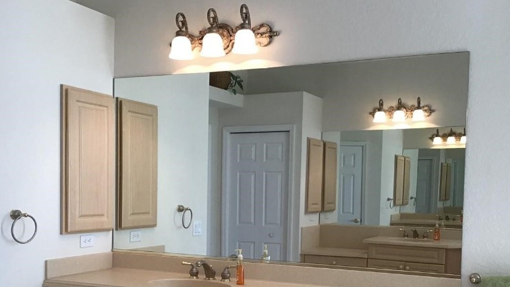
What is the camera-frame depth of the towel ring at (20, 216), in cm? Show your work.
Edge pixels: (19, 209), (19, 244)
True span across the line of sight ≈ 17.5 cm
Span in the image = 244 - 209 = 35 px
Focal length ≈ 620 px
Depth = focal length * true span / span in the image = 620 * 17.5 / 35 = 310.0 cm
